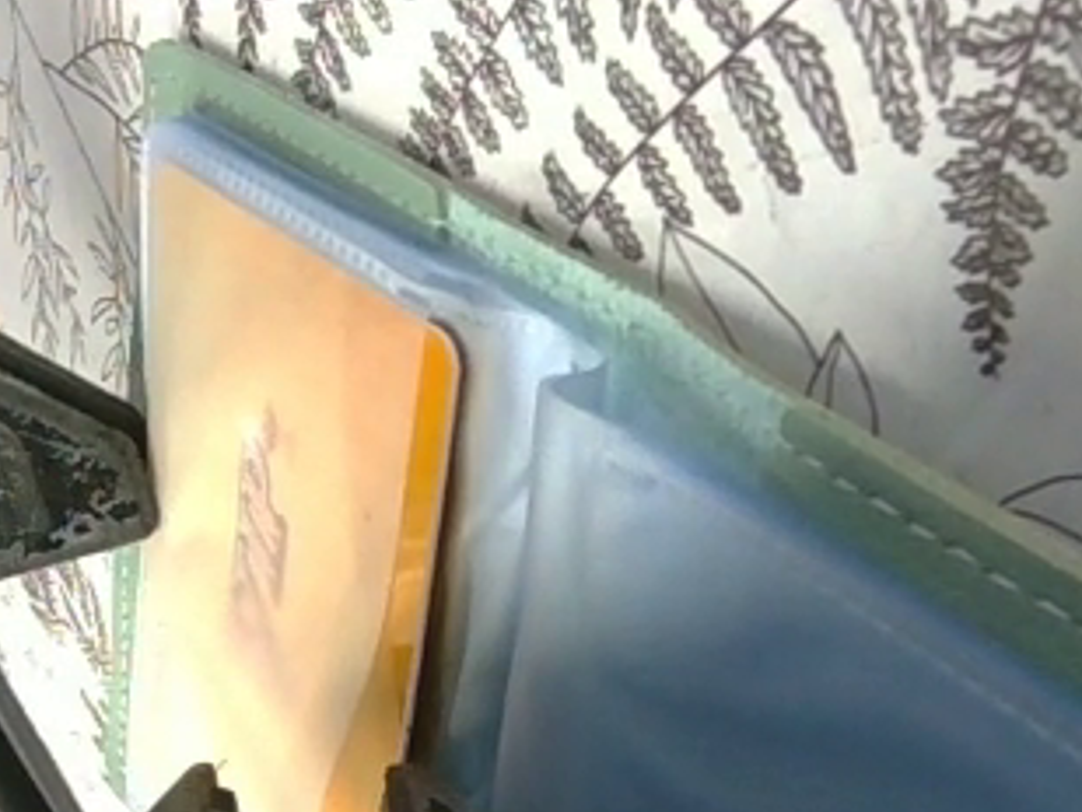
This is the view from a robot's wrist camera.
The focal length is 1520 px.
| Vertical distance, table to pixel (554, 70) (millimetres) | 0 |
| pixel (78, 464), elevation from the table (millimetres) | 19 |
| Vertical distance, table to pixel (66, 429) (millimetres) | 20 |
